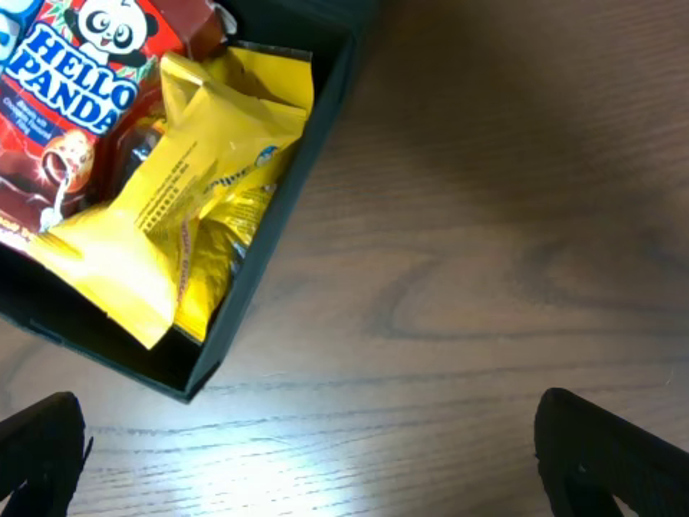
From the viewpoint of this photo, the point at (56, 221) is 0.19 m away.
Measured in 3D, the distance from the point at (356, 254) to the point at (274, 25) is 0.15 m.
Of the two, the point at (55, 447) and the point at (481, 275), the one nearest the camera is the point at (55, 447).
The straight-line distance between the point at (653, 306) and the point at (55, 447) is 0.33 m.
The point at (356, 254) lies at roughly 0.29 m from the camera.
